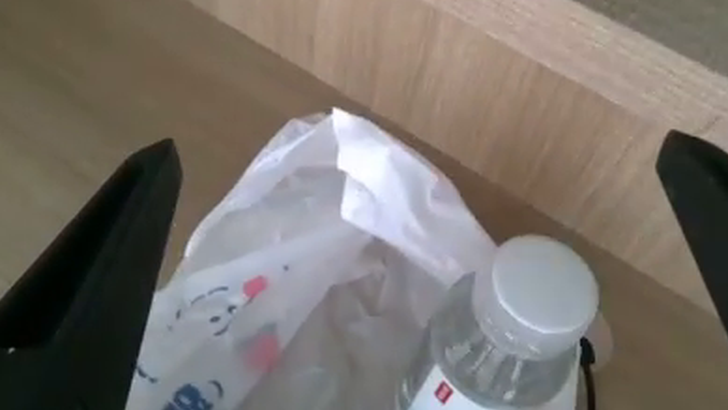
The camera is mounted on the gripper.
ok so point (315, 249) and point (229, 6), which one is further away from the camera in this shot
Point (229, 6).
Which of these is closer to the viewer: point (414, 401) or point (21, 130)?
Point (414, 401).
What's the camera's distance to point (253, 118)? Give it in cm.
Approx. 48.5 cm.
